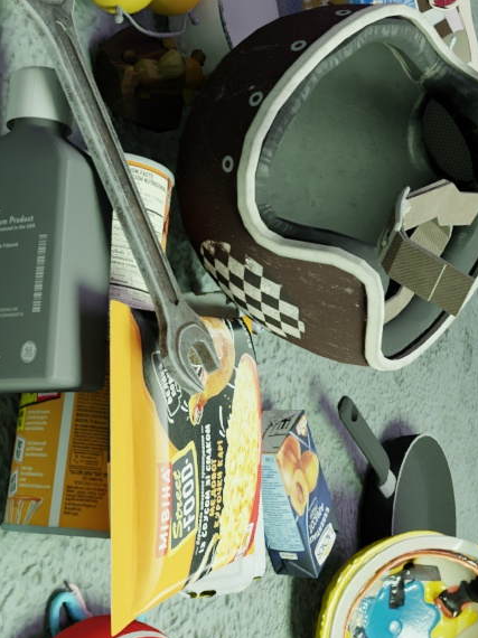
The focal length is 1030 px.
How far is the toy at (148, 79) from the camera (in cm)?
69.4
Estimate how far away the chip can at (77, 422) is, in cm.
59.8
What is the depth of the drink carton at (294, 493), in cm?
84.7
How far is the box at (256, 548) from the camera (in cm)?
72.3
